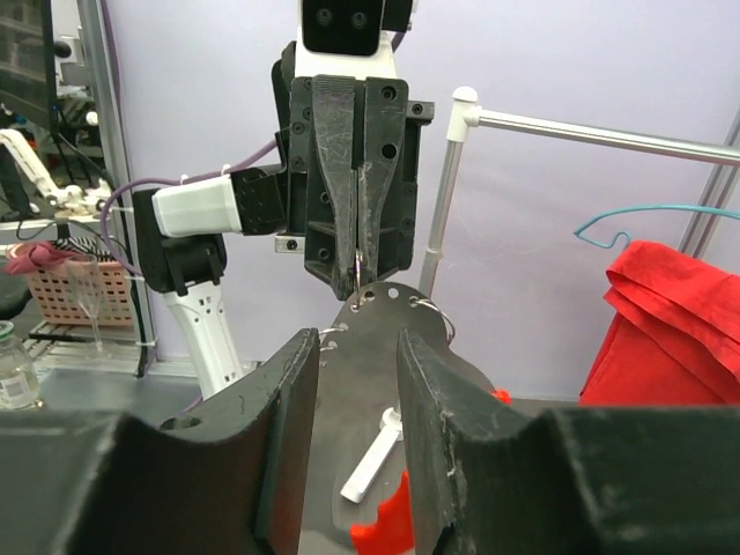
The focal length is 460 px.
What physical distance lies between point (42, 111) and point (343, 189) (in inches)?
22.82

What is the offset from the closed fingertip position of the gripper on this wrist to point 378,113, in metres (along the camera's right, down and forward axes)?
(0.010, -0.102, 0.076)

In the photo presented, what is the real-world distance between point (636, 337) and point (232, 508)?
71.6 cm

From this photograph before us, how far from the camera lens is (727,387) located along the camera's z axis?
0.565m

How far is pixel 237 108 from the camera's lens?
71.6cm

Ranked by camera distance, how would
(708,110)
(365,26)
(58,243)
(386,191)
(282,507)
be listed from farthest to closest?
1. (58,243)
2. (708,110)
3. (365,26)
4. (386,191)
5. (282,507)

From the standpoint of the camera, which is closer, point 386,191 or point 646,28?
point 386,191

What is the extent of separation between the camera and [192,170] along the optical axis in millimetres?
761

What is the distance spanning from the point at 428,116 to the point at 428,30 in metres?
0.526

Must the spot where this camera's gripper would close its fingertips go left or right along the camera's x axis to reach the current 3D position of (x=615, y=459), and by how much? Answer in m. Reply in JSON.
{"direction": "right", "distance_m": 0.020}

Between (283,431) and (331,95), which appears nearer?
(283,431)

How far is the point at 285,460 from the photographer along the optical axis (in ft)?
0.260

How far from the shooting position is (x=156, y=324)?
904 millimetres

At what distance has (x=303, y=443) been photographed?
4.07 inches

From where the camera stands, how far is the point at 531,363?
0.950 meters

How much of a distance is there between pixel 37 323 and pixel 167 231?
2.405 feet

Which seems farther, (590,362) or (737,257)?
(590,362)

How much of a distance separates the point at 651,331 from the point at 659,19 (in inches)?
18.32

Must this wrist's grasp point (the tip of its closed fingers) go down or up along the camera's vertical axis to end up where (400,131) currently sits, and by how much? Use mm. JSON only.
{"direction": "up", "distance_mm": 93}

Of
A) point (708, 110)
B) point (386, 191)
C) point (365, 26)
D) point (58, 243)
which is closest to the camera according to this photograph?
point (386, 191)

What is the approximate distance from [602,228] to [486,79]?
0.345 meters

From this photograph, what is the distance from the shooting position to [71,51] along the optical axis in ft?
2.199

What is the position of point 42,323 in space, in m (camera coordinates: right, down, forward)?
(-0.727, 0.091, 1.016)

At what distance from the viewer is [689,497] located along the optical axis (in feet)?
0.099

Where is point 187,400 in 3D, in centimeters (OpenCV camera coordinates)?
(-32.7, 21.9, 84.1)

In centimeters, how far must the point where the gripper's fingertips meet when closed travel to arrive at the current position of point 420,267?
71.5

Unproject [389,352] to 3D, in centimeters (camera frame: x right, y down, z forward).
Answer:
(1.0, 2.6, 17.4)
